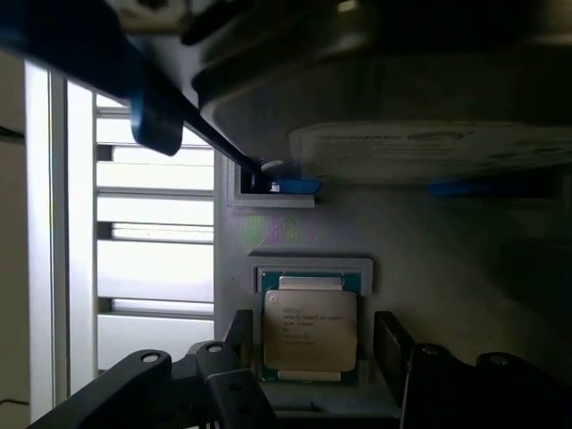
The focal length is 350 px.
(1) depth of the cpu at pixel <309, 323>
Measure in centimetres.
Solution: About 15.4 cm.
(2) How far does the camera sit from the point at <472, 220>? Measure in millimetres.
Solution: About 163 mm.
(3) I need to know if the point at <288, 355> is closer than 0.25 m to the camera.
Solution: Yes.
